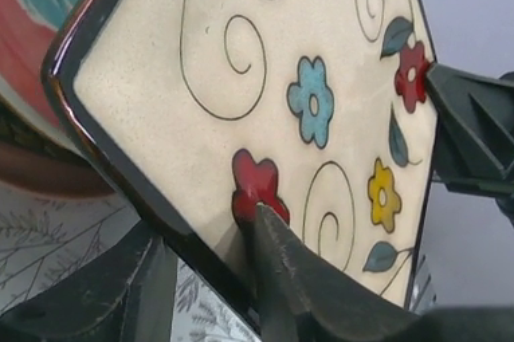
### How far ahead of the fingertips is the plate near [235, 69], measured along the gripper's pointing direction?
28 mm

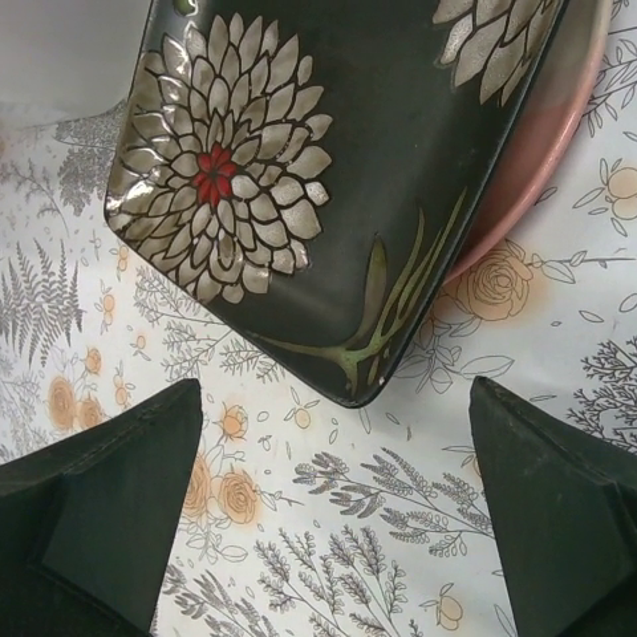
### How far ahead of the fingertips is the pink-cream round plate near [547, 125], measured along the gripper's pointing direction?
73 mm

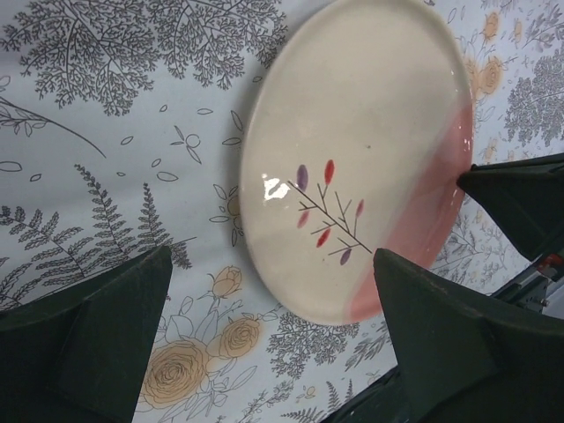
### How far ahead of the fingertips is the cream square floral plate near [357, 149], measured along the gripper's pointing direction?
96 mm

